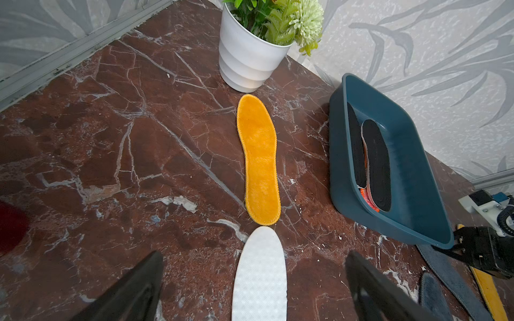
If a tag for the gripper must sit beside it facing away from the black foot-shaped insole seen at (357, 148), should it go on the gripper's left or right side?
Left.
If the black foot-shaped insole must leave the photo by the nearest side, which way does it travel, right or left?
Right.
